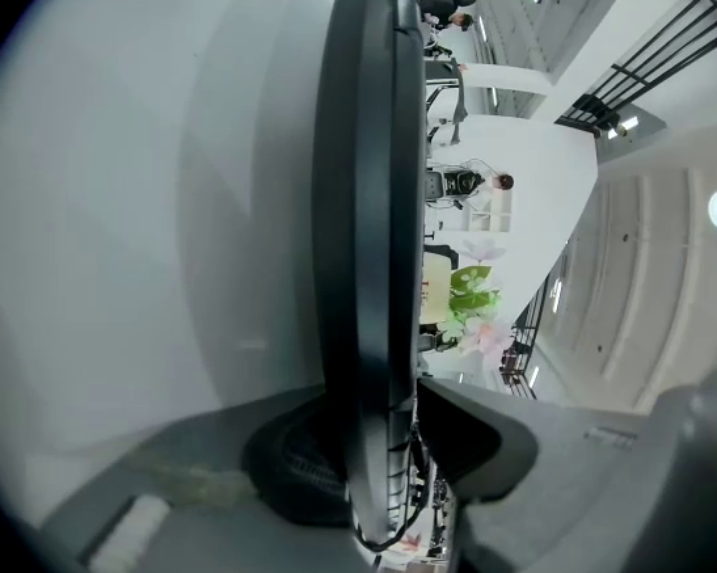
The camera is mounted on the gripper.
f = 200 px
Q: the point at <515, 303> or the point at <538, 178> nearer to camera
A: the point at <538, 178>
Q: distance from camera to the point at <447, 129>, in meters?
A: about 1.83 m
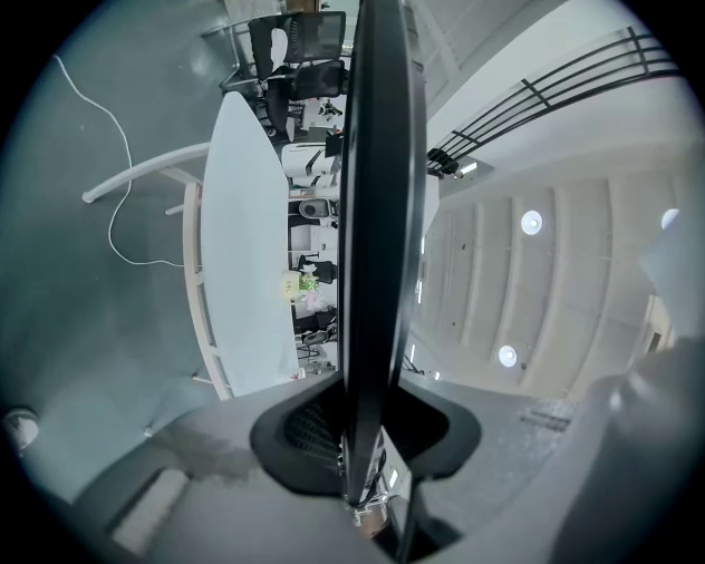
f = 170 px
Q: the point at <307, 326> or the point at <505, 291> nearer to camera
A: the point at <307, 326>
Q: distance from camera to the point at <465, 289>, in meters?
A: about 5.16 m
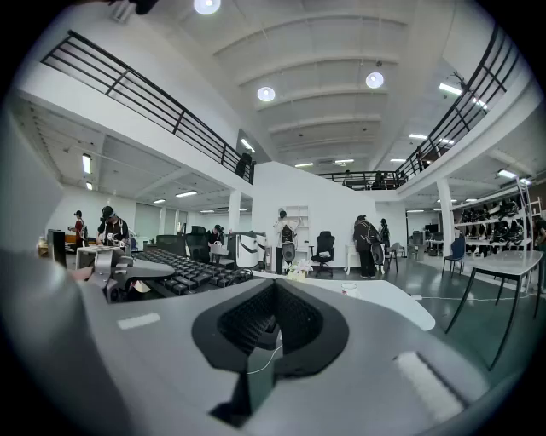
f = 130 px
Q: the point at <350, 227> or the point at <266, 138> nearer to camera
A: the point at <350, 227>
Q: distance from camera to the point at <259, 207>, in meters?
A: about 4.01 m
